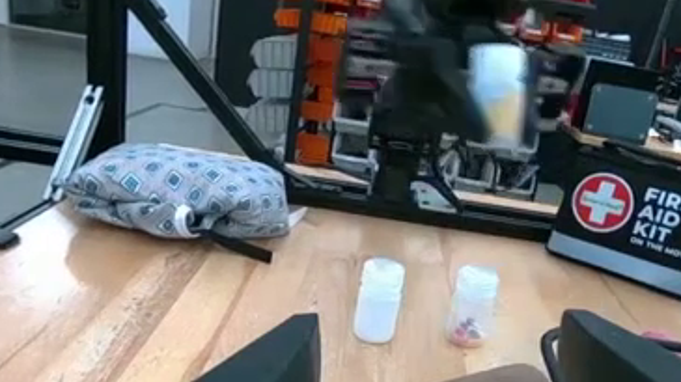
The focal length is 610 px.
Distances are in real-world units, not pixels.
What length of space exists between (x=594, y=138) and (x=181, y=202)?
75.15 inches

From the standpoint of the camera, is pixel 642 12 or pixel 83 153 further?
pixel 642 12

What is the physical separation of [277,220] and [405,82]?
0.266 metres

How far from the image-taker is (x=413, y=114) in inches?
16.34

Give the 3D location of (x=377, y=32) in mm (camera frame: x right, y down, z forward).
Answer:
(25, -102, 398)

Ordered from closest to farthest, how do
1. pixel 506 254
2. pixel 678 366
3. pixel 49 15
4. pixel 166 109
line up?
pixel 678 366, pixel 506 254, pixel 166 109, pixel 49 15

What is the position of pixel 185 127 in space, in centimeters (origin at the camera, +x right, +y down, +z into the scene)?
(-91.0, -36.8, 367.1)

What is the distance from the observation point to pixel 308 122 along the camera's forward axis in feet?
9.293

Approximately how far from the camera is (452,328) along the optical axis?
0.488 meters

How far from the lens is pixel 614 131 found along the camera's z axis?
214.4 centimetres

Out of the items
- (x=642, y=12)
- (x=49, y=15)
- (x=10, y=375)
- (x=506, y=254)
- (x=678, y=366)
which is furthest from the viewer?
(x=49, y=15)

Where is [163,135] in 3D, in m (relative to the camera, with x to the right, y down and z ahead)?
(-1.019, -0.317, 3.590)

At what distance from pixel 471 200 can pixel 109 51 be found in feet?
1.592

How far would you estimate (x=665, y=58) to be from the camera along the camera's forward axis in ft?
14.988

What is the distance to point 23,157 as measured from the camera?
784mm

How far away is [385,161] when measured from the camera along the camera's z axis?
75.1 centimetres

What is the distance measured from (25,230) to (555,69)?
495mm

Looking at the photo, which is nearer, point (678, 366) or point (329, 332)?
point (678, 366)

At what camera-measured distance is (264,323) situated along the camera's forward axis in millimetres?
475

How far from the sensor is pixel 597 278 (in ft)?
2.154

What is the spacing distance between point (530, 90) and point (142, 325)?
0.323 meters

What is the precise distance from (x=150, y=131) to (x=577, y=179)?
3.251m

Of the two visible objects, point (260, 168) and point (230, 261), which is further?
point (260, 168)
